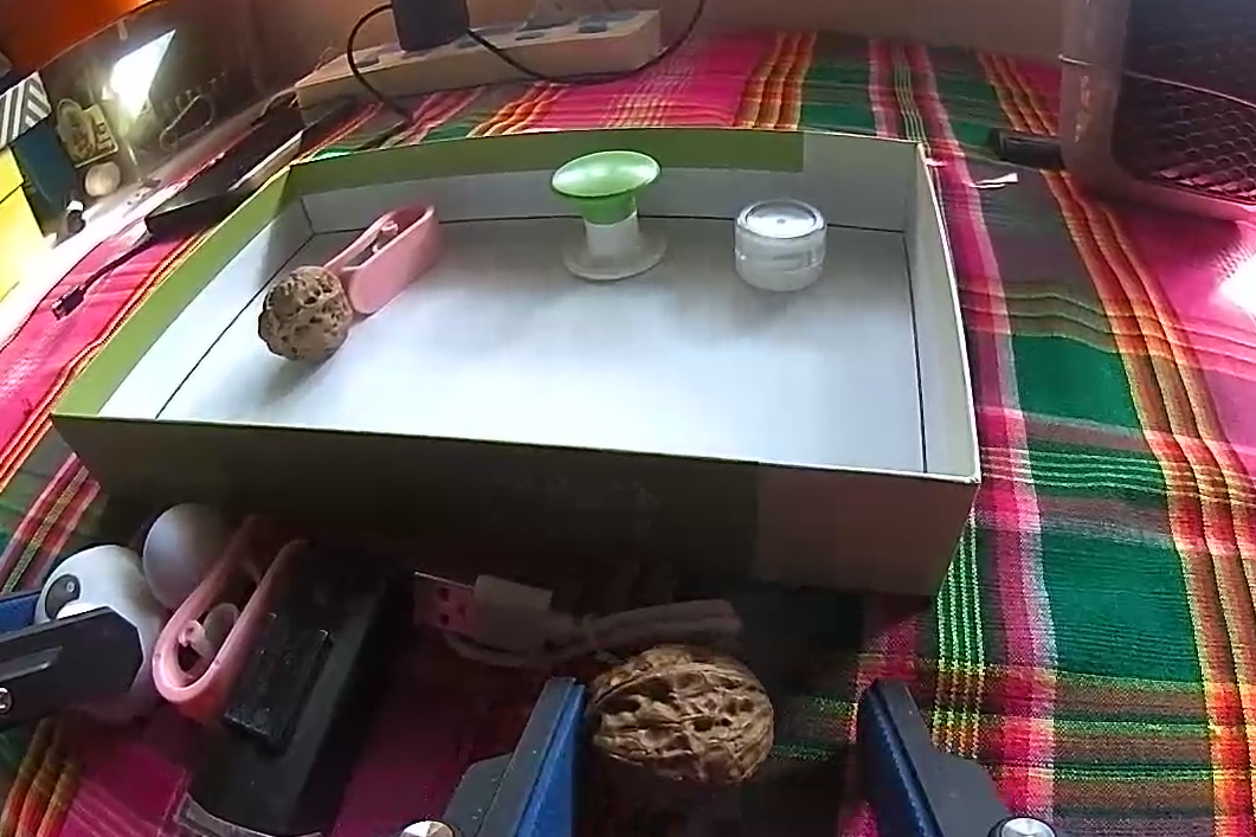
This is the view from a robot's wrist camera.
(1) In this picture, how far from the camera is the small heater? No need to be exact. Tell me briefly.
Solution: Close to 19cm.
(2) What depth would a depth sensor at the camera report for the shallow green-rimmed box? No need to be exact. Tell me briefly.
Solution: Close to 18cm.
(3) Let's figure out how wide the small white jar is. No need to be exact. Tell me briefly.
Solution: Roughly 3cm.
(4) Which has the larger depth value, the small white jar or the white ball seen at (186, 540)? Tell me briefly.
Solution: The small white jar lies farther out.
